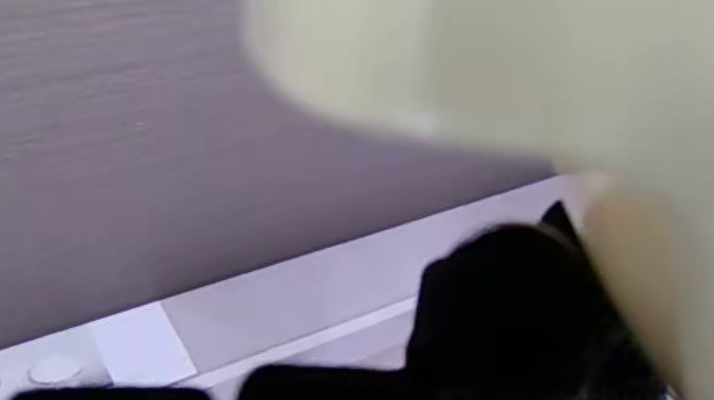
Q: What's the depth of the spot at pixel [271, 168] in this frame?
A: Approximately 16.1 inches
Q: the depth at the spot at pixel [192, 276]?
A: Approximately 18.1 inches
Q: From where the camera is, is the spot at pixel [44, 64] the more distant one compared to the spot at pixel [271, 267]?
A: No
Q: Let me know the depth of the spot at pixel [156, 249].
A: Approximately 16.4 inches
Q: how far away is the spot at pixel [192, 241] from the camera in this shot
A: Approximately 16.9 inches
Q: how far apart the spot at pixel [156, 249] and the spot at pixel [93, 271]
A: Approximately 1.3 inches
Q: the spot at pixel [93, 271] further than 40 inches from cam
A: No
